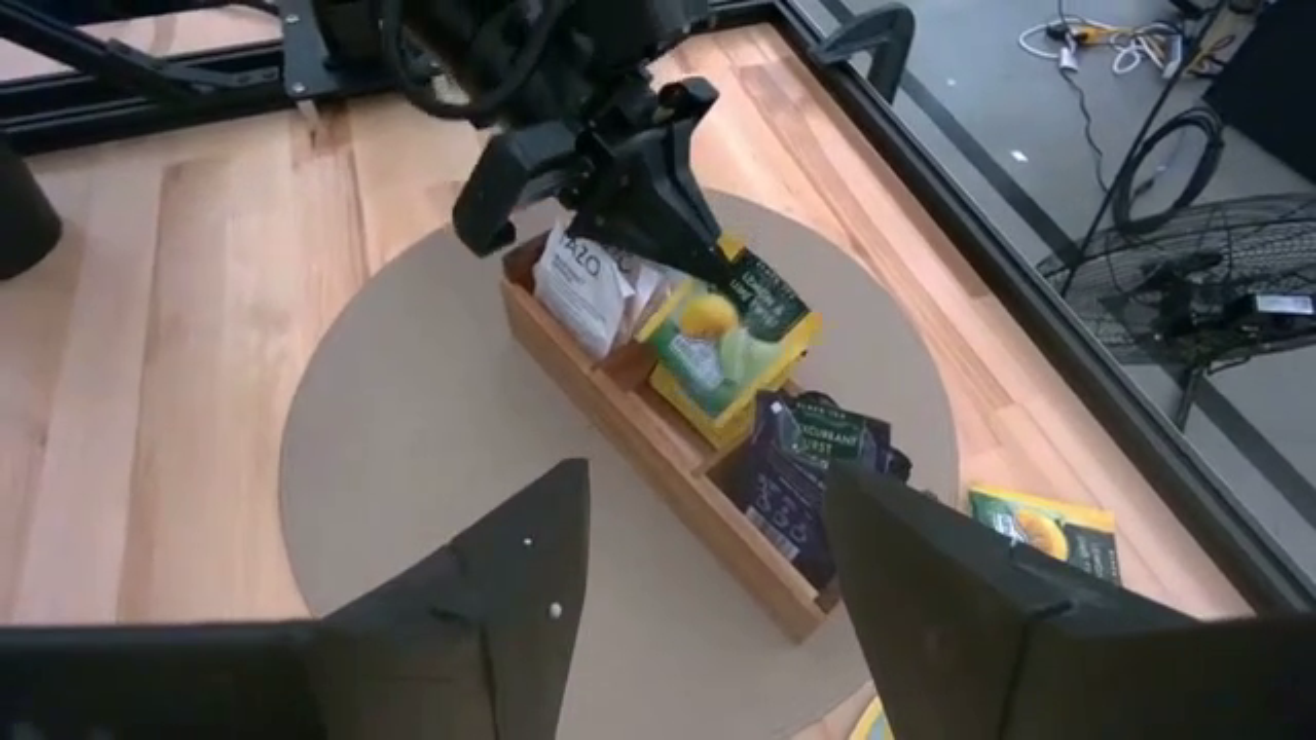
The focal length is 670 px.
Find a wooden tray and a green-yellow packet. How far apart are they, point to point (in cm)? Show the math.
Wooden tray: at (619, 440), depth ≈ 35.8 cm
Green-yellow packet: at (724, 331), depth ≈ 32.8 cm
Difference in the image plane ≈ 7.7 cm
Depth difference = 35.8 - 32.8 = 3.0 cm
Total distance = sqrt(difference in the image plane^2 + depth difference^2) = sqrt(7.7^2 + 3.0^2) = 8.3 cm
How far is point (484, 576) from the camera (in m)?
0.066
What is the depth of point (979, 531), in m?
0.078
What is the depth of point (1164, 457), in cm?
35.6
